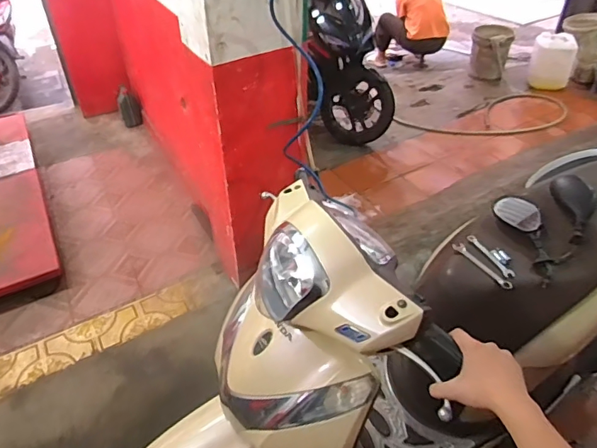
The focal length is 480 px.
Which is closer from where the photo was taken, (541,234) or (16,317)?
(541,234)

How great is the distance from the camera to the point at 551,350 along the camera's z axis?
1195 millimetres

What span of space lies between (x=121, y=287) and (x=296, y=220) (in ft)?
4.81

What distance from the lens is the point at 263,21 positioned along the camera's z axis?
1401 mm

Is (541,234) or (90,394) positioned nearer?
(541,234)

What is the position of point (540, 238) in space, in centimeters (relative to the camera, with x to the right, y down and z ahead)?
(58.6, 3.2, 118.7)

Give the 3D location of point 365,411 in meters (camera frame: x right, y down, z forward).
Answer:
(0.113, 0.320, 0.846)

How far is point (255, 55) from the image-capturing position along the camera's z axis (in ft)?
4.83

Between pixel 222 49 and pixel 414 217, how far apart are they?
1388mm

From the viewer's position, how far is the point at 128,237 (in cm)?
233.7

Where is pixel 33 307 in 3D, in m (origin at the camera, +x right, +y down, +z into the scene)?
(-1.163, 0.363, 2.061)

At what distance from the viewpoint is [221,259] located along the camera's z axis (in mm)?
2108

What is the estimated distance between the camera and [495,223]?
4.191 ft

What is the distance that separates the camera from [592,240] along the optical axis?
1187 mm

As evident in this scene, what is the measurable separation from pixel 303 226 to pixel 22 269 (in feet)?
5.87

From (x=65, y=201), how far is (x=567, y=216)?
243.2 centimetres

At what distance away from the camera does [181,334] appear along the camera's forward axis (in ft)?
6.39

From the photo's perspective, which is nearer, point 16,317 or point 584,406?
point 584,406

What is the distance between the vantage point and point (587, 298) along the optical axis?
46.96 inches

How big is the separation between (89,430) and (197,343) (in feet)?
1.52

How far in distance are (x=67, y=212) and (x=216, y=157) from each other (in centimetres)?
136.7

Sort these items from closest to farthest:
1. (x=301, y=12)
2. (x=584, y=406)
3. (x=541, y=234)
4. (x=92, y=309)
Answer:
(x=541, y=234), (x=301, y=12), (x=584, y=406), (x=92, y=309)

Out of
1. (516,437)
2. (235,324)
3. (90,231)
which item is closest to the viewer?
(516,437)
